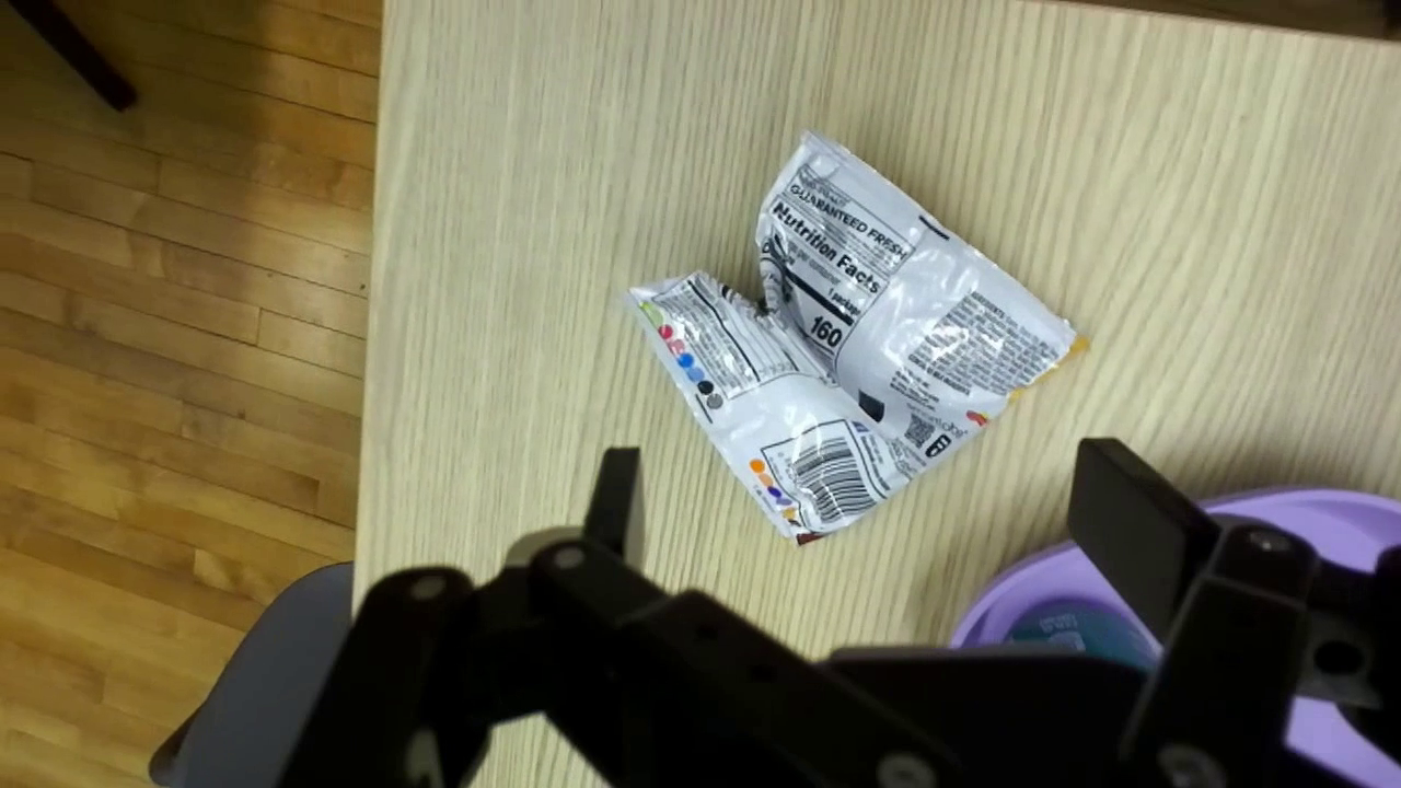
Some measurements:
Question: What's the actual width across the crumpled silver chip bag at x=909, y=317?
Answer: 11.0 cm

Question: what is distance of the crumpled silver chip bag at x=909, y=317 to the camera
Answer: 26.9 cm

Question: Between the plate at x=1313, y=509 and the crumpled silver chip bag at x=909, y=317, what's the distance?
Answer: 15.6 cm

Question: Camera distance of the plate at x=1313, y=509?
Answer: 27.5 cm

